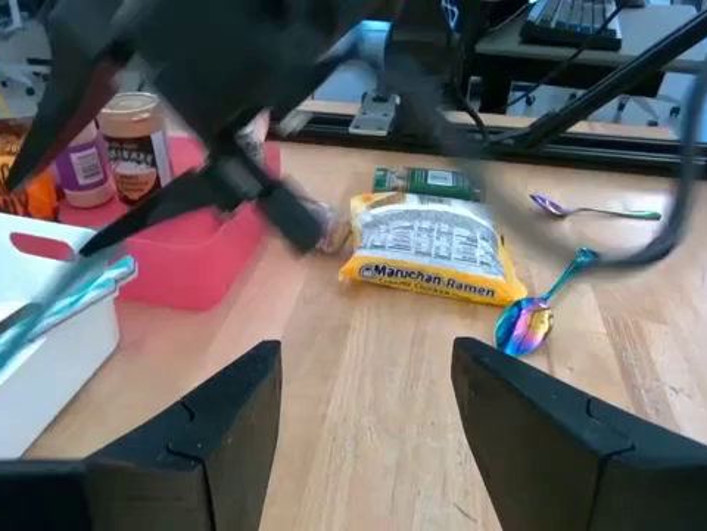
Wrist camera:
- Do you know how far the fingertips are from the noodle packet at [430, 250] (centimetres)?
- I estimate 28.0cm.
- whats the distance gripper tips -> the spoon at [526, 319]
[centimetres]
- Distance is 26.6cm.
